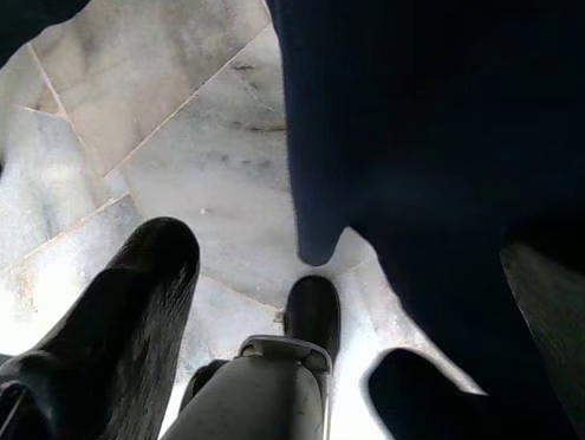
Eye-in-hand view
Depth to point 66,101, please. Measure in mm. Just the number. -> 660
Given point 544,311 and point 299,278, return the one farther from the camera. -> point 299,278
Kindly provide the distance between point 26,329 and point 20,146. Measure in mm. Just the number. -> 266
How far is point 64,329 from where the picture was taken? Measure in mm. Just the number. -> 61
